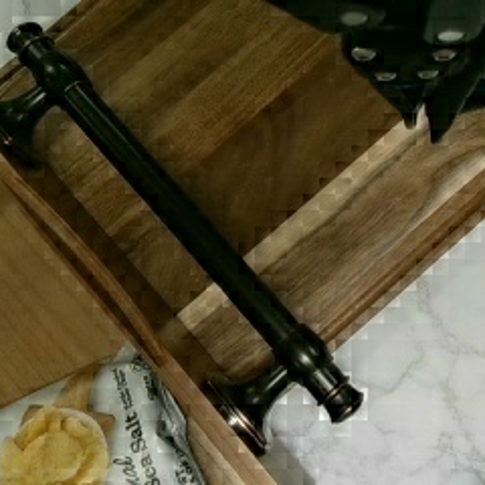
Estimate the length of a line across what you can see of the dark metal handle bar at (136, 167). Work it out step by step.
Actual span: about 31.0 cm
Endpoints: (14, 29), (352, 412)
Span in the image = sqrt((352 - 14)^2 + (412 - 29)^2) = 511 px
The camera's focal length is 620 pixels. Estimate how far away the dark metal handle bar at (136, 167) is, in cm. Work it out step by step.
Depth = focal length * actual span / span in the image = 620 * 31.0 / 511 = 37.6 cm
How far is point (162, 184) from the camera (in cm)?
37.4
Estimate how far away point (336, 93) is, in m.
0.45
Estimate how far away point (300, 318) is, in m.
0.42
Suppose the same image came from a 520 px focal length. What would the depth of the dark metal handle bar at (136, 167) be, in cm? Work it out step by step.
Depth = focal length * actual span / span in the image = 520 * 31.0 / 511 = 31.5 cm
